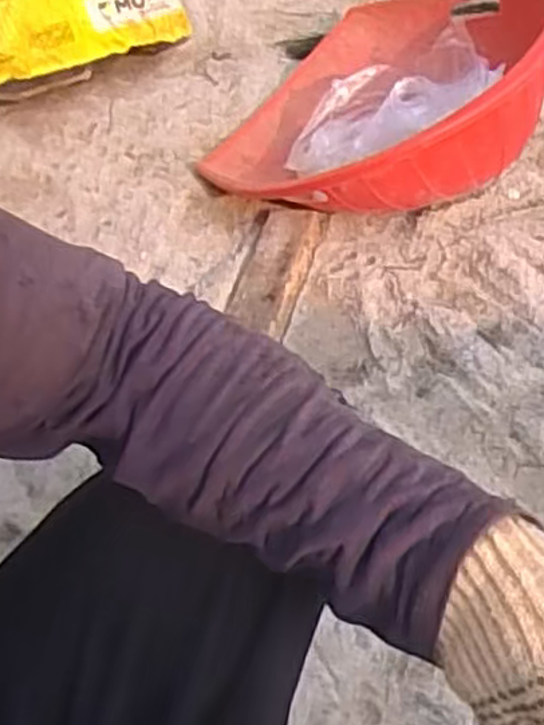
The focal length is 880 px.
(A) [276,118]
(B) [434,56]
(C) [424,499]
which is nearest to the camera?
(C) [424,499]

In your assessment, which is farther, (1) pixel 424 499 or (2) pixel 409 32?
(2) pixel 409 32

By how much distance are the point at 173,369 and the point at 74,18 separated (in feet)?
3.338

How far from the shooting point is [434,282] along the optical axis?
997 mm

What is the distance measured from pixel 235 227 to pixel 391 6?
17.27 inches

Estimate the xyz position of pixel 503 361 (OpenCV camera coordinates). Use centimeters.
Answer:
(23.6, -0.2, 90.3)

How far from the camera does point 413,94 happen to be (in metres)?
1.083

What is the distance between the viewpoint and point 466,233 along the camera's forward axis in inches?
40.31

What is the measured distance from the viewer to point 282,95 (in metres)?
1.246

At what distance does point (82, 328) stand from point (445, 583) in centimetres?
18.6

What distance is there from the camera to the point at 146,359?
398 millimetres

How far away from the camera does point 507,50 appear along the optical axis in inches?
42.66

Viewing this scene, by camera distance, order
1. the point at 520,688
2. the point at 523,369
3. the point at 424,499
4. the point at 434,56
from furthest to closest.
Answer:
1. the point at 434,56
2. the point at 523,369
3. the point at 424,499
4. the point at 520,688

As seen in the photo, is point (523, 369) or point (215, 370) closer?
point (215, 370)

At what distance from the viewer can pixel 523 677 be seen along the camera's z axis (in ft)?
0.951

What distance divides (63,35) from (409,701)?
99.7 centimetres

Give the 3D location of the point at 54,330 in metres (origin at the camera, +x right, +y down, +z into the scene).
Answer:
(-0.093, -0.014, 0.379)

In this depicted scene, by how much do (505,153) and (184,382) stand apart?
71.8cm

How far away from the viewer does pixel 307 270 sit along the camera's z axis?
1042mm

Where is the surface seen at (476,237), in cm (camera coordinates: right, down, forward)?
(23.8, -14.5, 101.7)

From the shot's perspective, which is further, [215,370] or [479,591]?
[215,370]

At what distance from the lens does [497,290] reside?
3.167ft

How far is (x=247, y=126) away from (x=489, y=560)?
1005 mm
